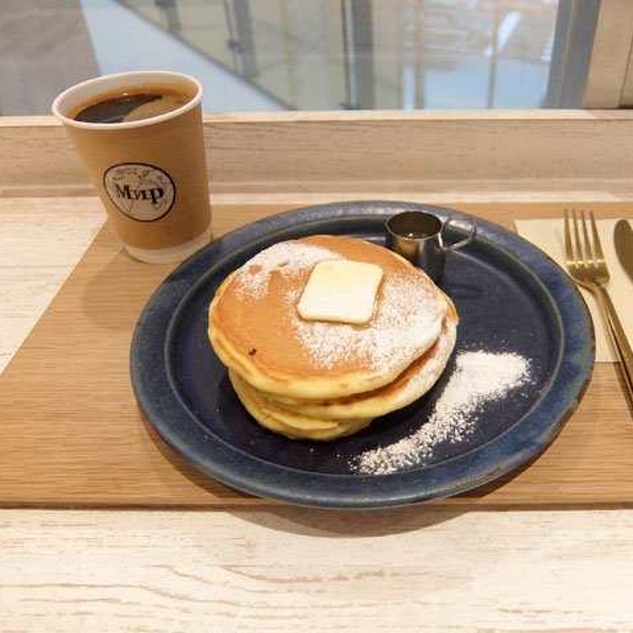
camera range to the cream colored napkin at pixel column 625, row 296 ... 18.4 inches
3D dist the spot at column 34, row 288 to the paper coffee cup at pixel column 145, row 164 ... 4.7 inches
the pancake at pixel column 326, row 346 depth estimate ... 14.6 inches
the spot at column 34, row 288 camera distance ... 19.5 inches
true distance the pancake at pixel column 326, row 346 to the cream colored napkin at pixel column 625, row 296 ... 7.8 inches
the paper coffee cup at pixel column 145, row 164 depth estimate ... 17.8 inches
camera-to-spot at column 280, row 439 distance ... 14.9 inches
the spot at column 263, row 329 / the spot at column 338, row 404 distance ... 2.2 inches
